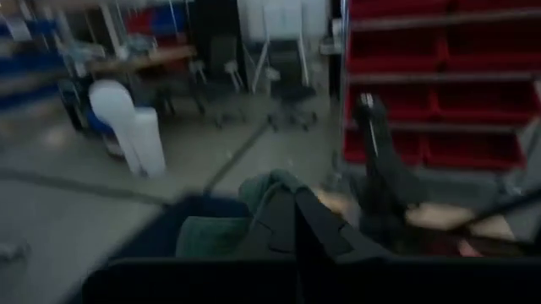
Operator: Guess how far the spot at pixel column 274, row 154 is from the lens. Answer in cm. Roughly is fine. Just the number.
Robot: 283
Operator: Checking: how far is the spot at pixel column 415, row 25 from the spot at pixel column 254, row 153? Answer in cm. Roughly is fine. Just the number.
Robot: 180
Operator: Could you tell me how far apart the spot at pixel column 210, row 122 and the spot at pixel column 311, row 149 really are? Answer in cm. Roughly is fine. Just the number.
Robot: 160
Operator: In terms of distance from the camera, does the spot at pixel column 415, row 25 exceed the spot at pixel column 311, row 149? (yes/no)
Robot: No.
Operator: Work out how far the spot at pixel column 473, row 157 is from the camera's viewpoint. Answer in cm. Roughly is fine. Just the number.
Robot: 182
